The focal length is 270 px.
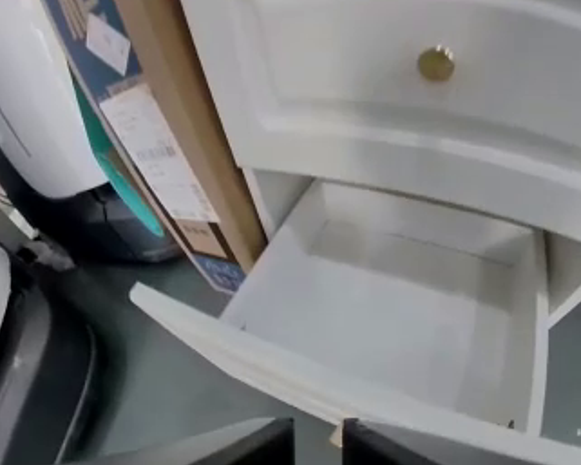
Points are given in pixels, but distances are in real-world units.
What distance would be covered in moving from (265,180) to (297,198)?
0.260ft

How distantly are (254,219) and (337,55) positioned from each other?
0.249 m

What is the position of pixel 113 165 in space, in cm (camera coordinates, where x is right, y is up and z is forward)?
(-27.3, 11.2, 40.0)

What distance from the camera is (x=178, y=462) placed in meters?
0.062

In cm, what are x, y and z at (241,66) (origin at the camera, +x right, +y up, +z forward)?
(-4.1, 13.7, 21.7)

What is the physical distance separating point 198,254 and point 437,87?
423mm

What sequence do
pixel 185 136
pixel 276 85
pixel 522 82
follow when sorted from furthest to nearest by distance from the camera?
pixel 185 136, pixel 276 85, pixel 522 82

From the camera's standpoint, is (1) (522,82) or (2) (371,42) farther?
(2) (371,42)

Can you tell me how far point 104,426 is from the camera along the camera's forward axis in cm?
41.8

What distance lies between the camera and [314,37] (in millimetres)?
176

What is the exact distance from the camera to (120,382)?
475 millimetres

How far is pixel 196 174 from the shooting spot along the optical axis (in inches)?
12.47

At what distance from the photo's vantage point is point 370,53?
167 mm

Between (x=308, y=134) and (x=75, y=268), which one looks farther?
(x=75, y=268)

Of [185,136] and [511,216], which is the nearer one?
[511,216]

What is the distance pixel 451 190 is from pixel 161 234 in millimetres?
434

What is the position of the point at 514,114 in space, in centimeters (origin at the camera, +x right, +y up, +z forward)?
(13.7, 8.2, 14.1)

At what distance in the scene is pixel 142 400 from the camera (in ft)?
1.448

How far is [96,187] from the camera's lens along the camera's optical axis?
0.524m

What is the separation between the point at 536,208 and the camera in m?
0.165

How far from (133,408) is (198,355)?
0.176 m

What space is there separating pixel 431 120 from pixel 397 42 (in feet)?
0.184

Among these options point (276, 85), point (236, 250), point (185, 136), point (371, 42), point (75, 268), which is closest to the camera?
point (371, 42)
